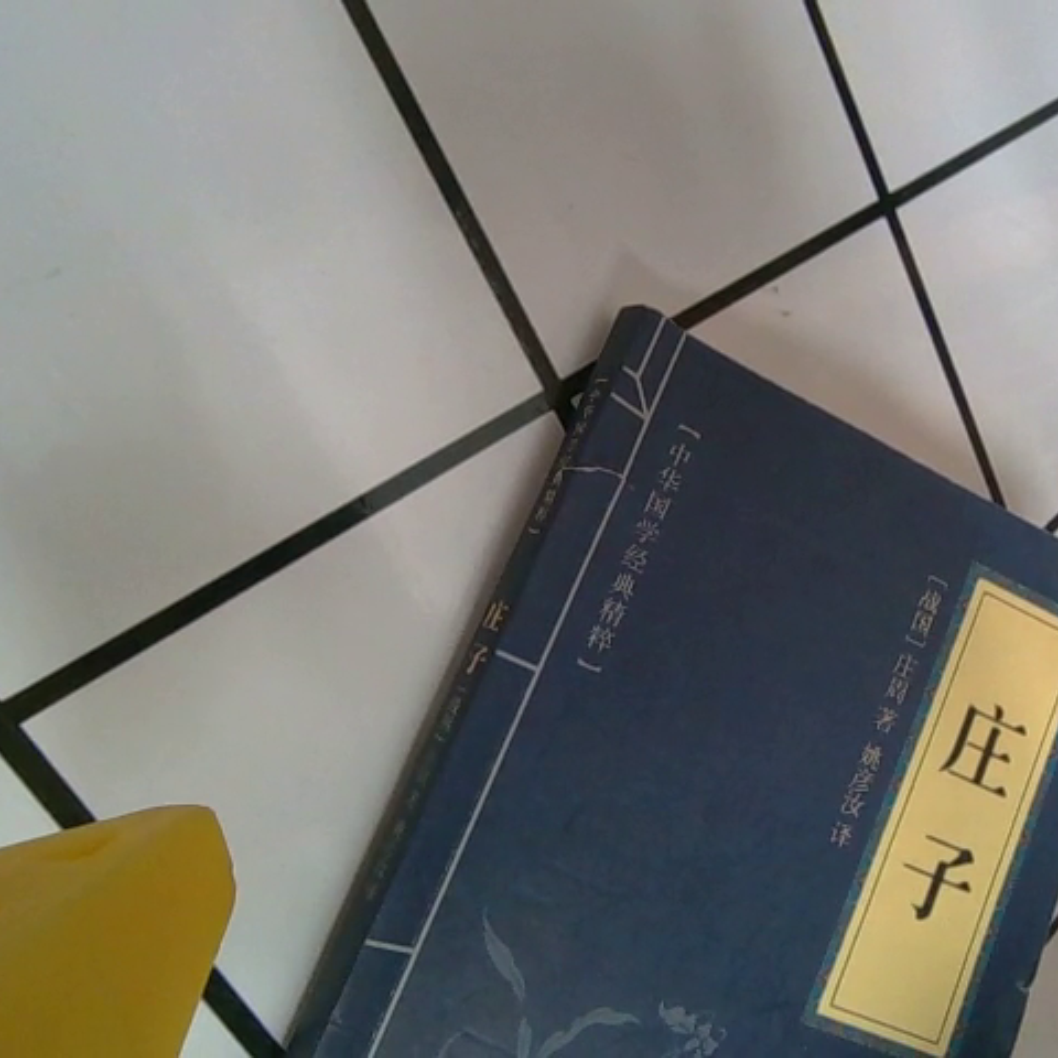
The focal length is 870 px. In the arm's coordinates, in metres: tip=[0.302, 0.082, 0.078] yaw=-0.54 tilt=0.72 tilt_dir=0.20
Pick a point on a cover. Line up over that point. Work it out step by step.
Cover: at (717, 772)
Going straight down, the gripper lands at: (459, 741)
Offset right in the image ≈ 0.047 m
Offset up in the image ≈ -0.010 m
Image right, in the arm's axes = (cos(yaw), sin(yaw)) = (cos(-0.54), sin(-0.54)) = (0.858, -0.514)
Image up, in the arm's axes = (-sin(yaw), cos(yaw)) = (0.514, 0.858)
Move = offset right × image right + offset up × image up = 0.047 × (0.858, -0.514) + (-0.010) × (0.514, 0.858) = (0.035, -0.033) m
Goal = tip + move = (0.302, 0.082) + (0.035, -0.033) = (0.337, 0.049) m
Length of the move = √(0.035² + (-0.033)²) = 0.048 m
Lined up before the move (within 0.02 m)? 0.048 ≥ 0.02, so no
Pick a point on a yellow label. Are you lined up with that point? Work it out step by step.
Yellow label: at (959, 818)
Going straight down, the gripper lands at: (459, 741)
Offset right in the image ≈ 0.098 m
Offset up in the image ≈ -0.024 m
Image right, in the arm's axes = (cos(yaw), sin(yaw)) = (cos(-0.54), sin(-0.54)) = (0.858, -0.514)
Image up, in the arm's axes = (-sin(yaw), cos(yaw)) = (0.514, 0.858)
Move = offset right × image right + offset up × image up = 0.098 × (0.858, -0.514) + (-0.024) × (0.514, 0.858) = (0.072, -0.071) m
Goal = tip + move = (0.302, 0.082) + (0.072, -0.071) = (0.374, 0.011) m
Length of the move = √(0.072² + (-0.071)²) = 0.101 m
Lined up (within 0.02 m)? 0.101 ≥ 0.02, so no
